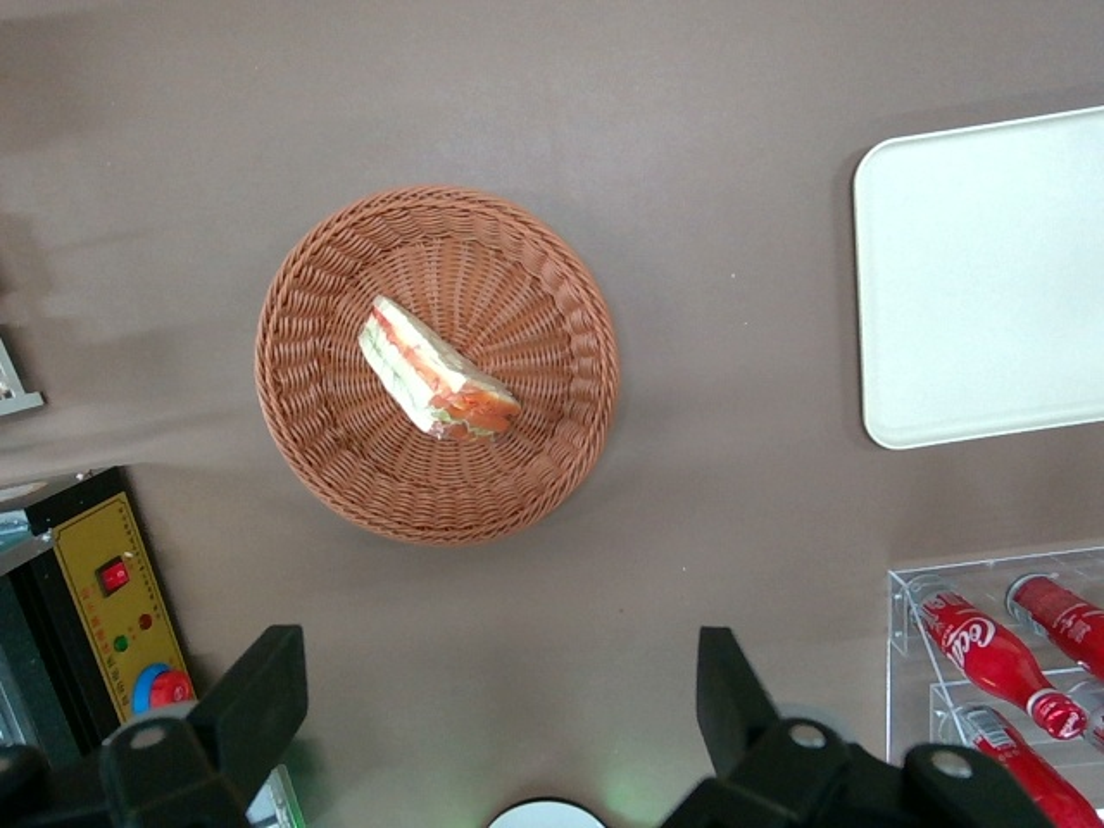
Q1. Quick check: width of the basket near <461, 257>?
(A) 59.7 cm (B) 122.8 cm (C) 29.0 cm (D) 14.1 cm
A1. (C)

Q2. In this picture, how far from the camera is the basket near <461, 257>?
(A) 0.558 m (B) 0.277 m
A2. (A)

